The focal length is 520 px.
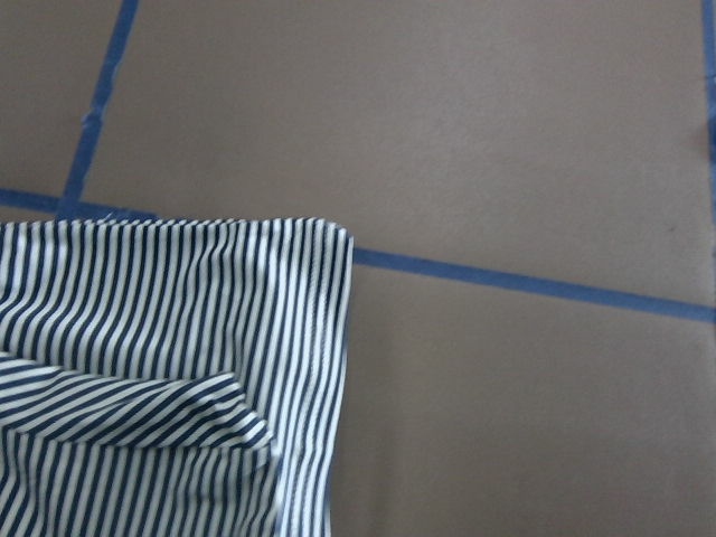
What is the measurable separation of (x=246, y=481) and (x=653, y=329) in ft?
0.870

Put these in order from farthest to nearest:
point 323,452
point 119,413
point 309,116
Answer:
point 309,116, point 323,452, point 119,413

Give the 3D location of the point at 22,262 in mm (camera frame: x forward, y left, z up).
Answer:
(291, 190, 3)

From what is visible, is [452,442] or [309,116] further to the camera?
[309,116]

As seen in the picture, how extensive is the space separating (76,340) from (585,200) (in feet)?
1.062

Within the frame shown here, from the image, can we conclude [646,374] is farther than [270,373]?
Yes

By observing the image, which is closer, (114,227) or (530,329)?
(114,227)

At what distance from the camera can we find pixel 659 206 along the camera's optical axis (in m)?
0.351

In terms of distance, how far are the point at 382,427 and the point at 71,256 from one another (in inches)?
8.00

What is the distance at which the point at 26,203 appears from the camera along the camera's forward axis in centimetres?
30.1

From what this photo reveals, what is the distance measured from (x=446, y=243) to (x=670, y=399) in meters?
0.169

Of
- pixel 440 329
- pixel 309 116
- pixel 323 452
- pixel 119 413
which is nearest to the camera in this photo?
pixel 119 413

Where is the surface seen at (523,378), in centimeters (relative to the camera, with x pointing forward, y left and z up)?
(31.3, -9.9, -6.8)

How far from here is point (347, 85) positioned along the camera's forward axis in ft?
1.127

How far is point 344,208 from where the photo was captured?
12.76 inches

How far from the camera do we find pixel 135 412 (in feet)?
0.888

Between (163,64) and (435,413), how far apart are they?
27.6cm

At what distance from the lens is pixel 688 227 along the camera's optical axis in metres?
0.349

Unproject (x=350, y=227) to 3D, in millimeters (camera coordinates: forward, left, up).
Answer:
(322, 5, 24)

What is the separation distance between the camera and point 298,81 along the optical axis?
1.115ft

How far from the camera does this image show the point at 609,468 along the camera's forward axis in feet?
1.009

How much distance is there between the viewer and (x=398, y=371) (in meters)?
0.305

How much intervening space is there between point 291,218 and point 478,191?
0.402 ft
